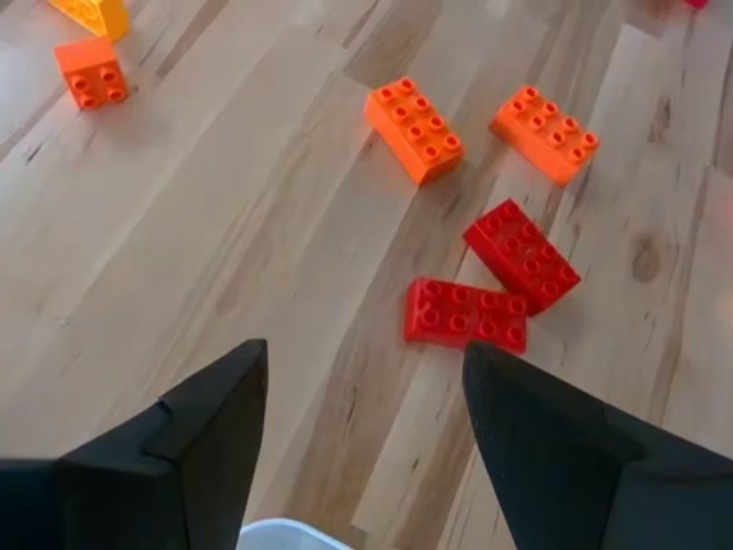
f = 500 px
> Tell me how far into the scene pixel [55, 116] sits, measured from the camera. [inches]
11.3
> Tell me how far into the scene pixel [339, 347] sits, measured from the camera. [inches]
10.8
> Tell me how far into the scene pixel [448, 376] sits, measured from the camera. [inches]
11.1
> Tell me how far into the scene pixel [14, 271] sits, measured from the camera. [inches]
9.9
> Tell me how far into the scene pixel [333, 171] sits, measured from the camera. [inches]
12.3
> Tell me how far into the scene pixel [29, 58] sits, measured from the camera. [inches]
11.7
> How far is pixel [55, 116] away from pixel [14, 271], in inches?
4.0
